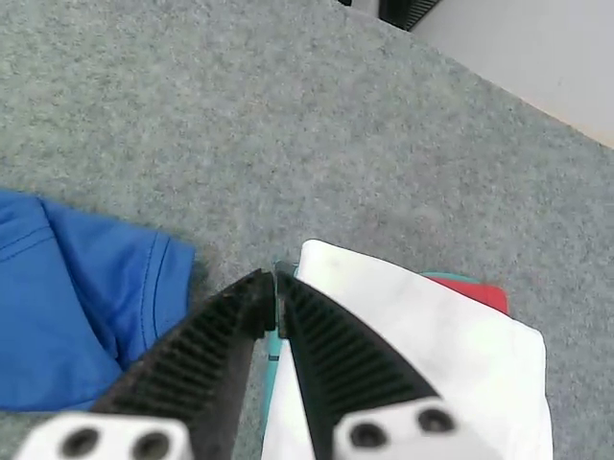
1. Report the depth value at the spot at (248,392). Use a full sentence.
The z-distance from the camera to the spot at (248,392) is 26.6 cm.
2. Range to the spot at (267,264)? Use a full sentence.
The spot at (267,264) has a depth from the camera of 28.7 cm.
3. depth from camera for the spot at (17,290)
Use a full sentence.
The estimated depth of the spot at (17,290) from the camera is 21.7 cm.
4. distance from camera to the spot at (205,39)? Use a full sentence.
The depth of the spot at (205,39) is 30.5 cm.
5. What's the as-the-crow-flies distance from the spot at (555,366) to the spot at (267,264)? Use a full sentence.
As the crow flies, the spot at (555,366) to the spot at (267,264) is 25.6 cm.
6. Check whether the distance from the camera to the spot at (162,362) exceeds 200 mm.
No.
